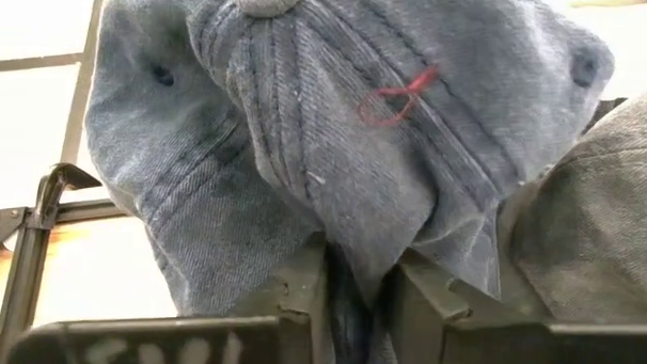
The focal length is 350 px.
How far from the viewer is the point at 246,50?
82 mm

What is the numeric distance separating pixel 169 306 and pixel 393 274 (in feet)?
1.245

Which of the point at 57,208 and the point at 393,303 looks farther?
the point at 57,208

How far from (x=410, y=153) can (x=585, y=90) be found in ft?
0.163

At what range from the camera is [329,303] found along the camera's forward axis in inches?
3.47

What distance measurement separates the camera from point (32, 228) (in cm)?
40.4

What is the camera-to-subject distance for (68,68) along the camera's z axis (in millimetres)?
1640

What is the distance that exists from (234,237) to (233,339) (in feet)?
0.235

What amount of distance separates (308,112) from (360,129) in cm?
1.3

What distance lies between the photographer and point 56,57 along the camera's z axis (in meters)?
1.673

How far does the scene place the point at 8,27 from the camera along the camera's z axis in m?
1.710

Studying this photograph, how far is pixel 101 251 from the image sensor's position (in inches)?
16.18

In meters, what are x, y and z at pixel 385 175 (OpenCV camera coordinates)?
(0.015, -0.001, 0.081)

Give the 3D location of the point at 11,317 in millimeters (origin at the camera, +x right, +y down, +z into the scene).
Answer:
(-332, 144, 362)

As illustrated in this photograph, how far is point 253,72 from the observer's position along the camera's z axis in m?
0.082

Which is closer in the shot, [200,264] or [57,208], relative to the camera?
[200,264]

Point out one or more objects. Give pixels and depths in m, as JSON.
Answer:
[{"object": "denim", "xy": [343, 120], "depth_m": 0.080}]

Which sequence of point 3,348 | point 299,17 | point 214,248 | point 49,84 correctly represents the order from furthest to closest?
1. point 49,84
2. point 3,348
3. point 214,248
4. point 299,17
